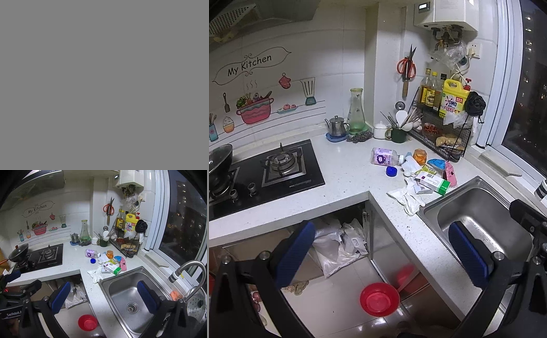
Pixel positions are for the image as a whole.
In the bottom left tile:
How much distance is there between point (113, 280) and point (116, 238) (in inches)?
20.90

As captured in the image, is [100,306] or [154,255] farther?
[154,255]

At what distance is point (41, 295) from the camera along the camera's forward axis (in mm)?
499

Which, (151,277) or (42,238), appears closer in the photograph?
(151,277)

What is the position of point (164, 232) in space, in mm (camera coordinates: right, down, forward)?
(477, -203, 459)

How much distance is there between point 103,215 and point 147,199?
0.463 meters

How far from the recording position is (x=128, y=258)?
0.661 meters

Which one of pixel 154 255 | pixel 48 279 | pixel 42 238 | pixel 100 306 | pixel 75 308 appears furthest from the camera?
pixel 75 308

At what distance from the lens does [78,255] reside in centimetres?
65.3

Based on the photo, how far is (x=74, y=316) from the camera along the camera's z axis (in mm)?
802

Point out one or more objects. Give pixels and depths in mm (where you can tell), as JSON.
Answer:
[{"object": "white speckled counter", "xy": [72, 260], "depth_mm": 590}, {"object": "steel sink", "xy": [130, 294]}]

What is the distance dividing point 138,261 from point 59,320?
3.972 feet

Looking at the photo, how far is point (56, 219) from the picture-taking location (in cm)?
67.1

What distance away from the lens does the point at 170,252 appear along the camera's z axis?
455 millimetres

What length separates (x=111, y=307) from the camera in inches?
11.42

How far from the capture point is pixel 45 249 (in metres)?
0.694

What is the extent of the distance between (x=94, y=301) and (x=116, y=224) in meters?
0.723

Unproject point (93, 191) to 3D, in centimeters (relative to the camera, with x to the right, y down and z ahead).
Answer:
(-9.3, -62.7, 54.3)
